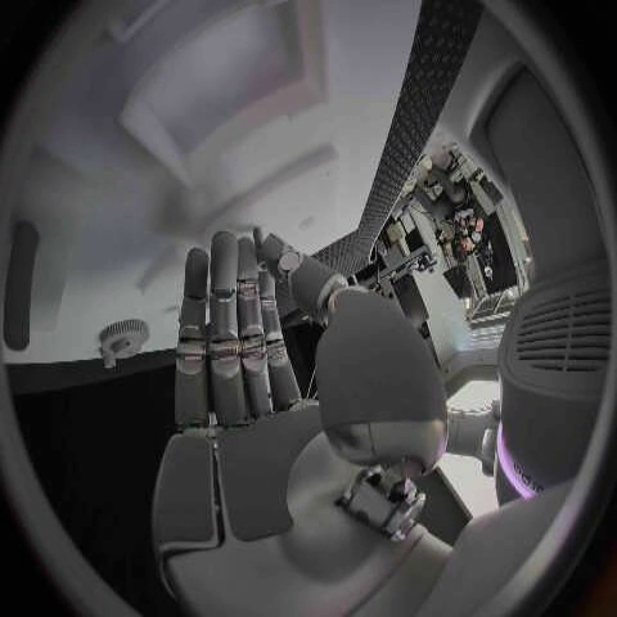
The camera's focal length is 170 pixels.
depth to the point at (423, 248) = 44 in
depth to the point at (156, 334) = 8 in
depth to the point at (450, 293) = 102 in
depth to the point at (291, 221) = 6 in
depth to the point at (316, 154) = 4 in
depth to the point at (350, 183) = 6 in
